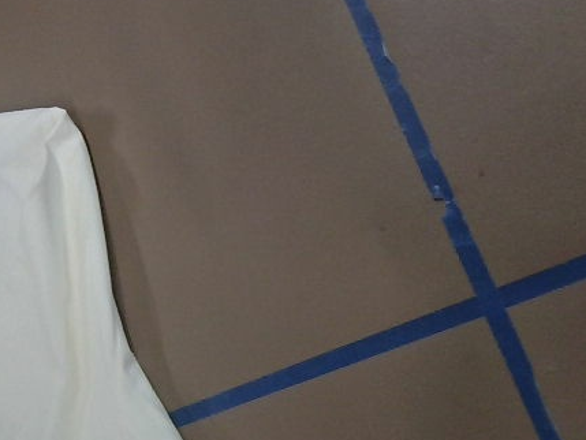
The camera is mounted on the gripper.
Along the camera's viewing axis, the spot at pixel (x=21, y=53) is 16.4 in out.
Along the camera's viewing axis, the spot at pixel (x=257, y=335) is 13.8 in out.
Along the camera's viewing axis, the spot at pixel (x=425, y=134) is 12.5 in out.
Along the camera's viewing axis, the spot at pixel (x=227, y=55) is 14.1 in out.
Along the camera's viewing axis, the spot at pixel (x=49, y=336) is 15.5 in out.
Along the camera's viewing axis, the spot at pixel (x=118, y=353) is 14.6 in out.
